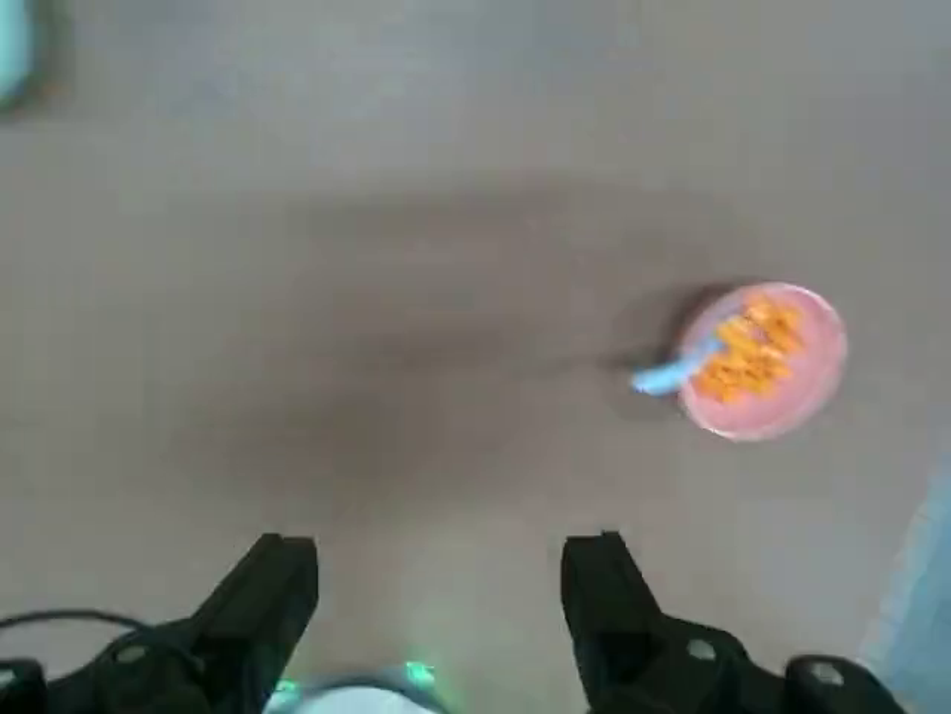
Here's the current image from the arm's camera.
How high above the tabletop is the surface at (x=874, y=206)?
0.000 m
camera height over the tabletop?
0.436 m
